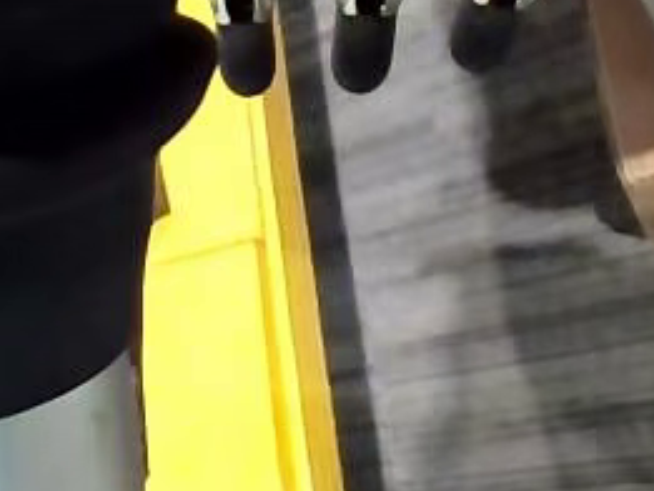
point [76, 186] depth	0.058 meters
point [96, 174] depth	0.059 meters
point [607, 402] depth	0.601 meters
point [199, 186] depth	0.532 meters
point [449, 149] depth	0.687 meters
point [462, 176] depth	0.678 meters
